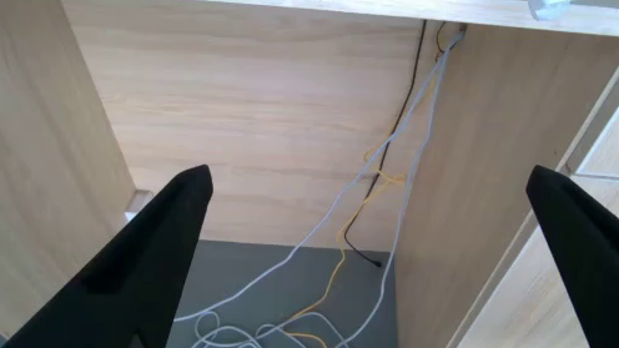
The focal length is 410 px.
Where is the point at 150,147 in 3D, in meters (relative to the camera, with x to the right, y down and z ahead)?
(-0.378, -0.060, 1.055)

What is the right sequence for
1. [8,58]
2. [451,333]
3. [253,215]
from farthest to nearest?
[253,215] → [8,58] → [451,333]

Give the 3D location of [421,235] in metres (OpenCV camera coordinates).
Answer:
(0.245, 0.135, 0.897)

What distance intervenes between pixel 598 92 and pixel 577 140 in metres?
0.044

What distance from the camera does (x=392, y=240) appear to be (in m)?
1.183

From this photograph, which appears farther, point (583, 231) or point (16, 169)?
point (16, 169)

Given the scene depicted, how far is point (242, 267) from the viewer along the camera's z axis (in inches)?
47.50

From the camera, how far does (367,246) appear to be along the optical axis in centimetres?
121.5

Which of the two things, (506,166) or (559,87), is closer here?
(559,87)

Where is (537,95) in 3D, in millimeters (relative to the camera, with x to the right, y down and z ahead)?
(247, -85, 442)

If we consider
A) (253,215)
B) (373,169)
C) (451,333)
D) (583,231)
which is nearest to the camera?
(583,231)

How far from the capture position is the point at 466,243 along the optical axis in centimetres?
61.7

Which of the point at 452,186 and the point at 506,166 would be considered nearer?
the point at 506,166

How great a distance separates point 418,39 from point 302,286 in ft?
2.327

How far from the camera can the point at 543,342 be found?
1.910 feet

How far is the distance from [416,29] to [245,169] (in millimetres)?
523

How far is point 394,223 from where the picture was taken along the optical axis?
3.723ft

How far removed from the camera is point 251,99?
925 millimetres

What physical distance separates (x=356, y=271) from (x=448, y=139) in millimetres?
558

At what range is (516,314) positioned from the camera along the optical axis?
0.530 metres

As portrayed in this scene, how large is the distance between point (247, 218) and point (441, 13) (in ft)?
3.253

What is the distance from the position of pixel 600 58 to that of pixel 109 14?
816 mm

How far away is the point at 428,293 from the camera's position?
800 millimetres
